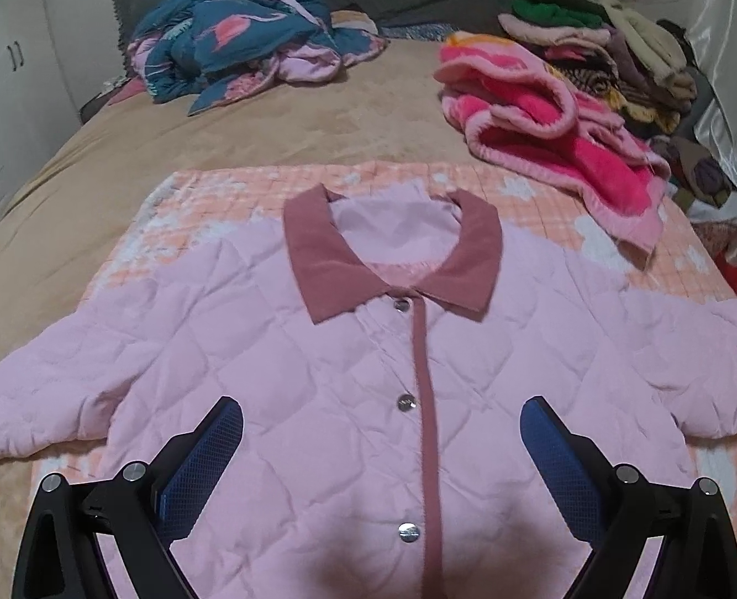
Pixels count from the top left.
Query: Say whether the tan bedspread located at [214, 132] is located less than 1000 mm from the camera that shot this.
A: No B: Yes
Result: B
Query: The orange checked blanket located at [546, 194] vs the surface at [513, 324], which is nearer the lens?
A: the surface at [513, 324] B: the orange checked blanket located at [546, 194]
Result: A
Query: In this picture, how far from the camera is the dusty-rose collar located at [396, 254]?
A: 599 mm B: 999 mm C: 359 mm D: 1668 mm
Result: C
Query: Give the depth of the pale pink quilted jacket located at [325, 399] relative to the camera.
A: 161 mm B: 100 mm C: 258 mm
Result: C
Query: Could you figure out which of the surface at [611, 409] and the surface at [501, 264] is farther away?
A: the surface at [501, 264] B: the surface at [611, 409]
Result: A
